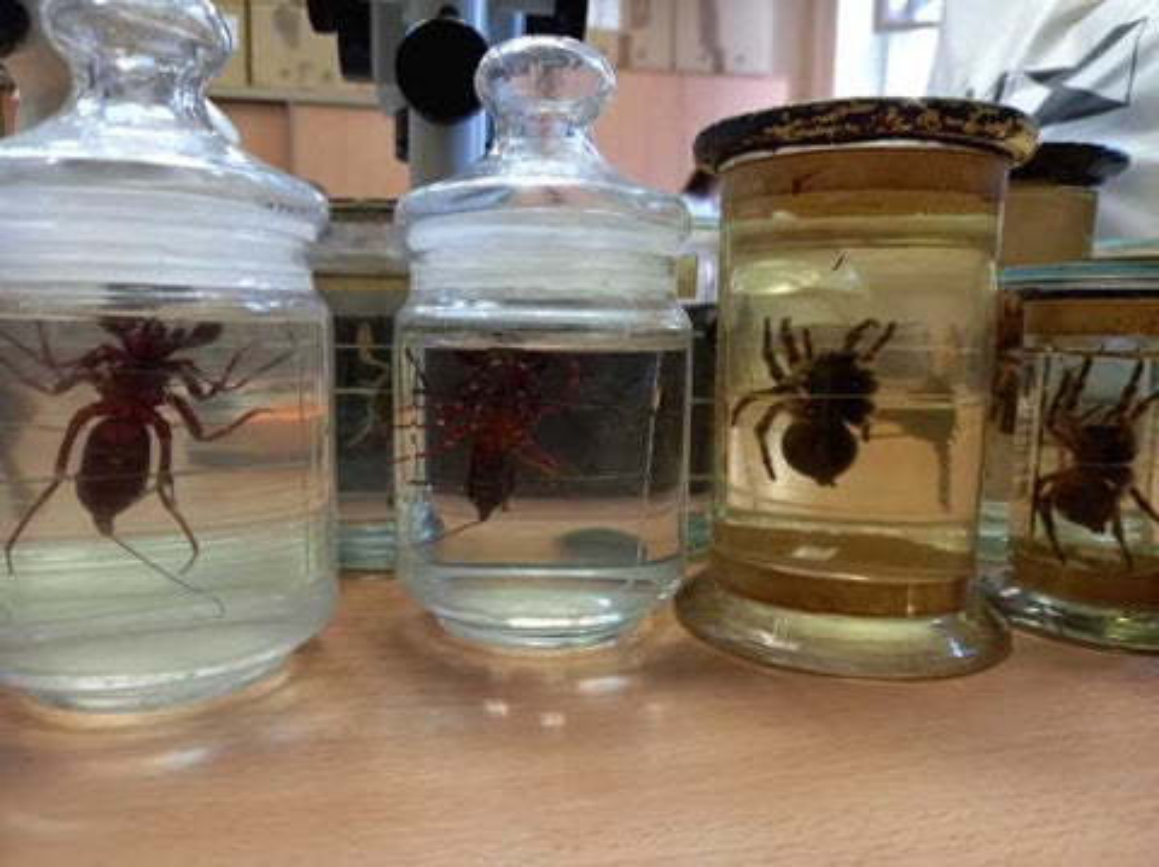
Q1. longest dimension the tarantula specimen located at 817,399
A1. 2.0 in

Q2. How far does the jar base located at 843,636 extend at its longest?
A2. 3.7 in

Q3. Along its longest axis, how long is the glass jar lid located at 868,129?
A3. 3.5 in

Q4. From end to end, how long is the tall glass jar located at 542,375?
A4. 6.9 in

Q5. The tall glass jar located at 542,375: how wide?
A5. 3.3 in

